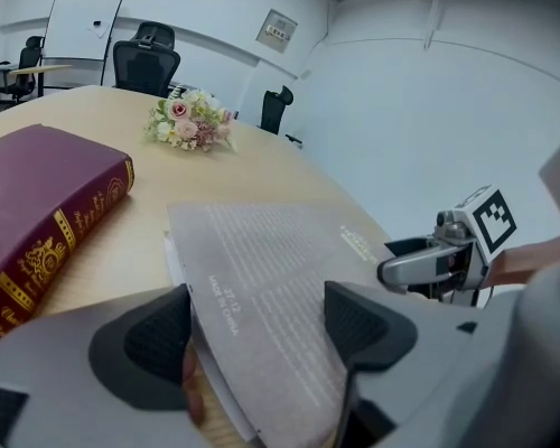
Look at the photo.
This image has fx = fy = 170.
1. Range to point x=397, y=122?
Around 108.8 centimeters.
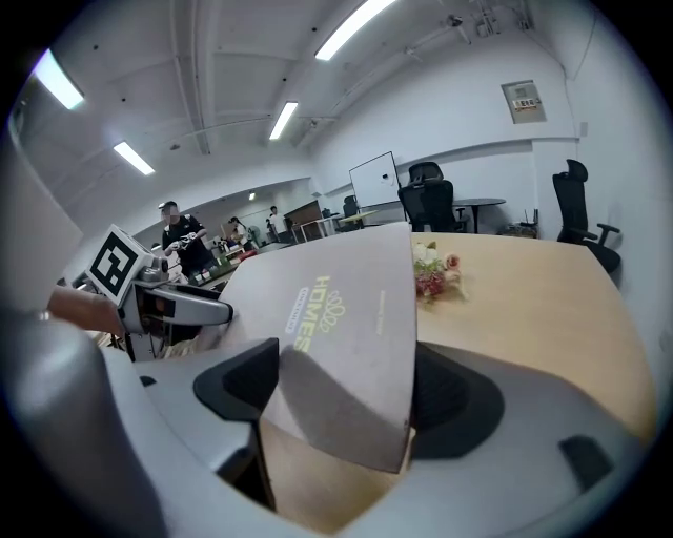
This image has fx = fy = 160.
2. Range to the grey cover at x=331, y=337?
Around 9.2 centimeters.
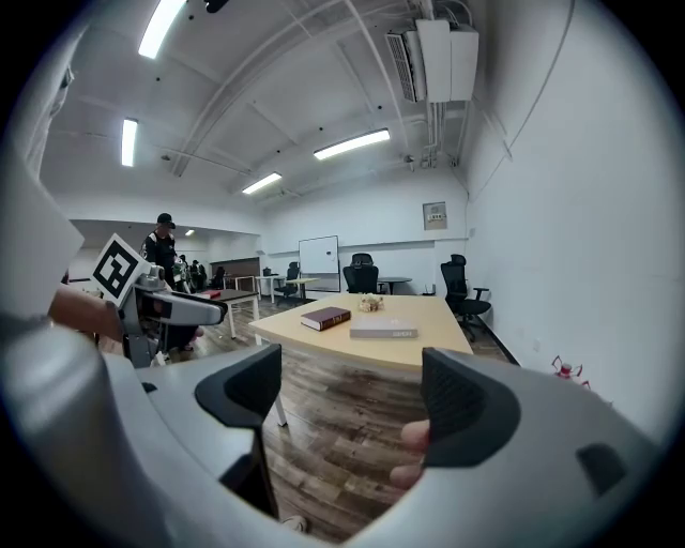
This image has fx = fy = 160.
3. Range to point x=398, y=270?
Around 335.7 centimeters.
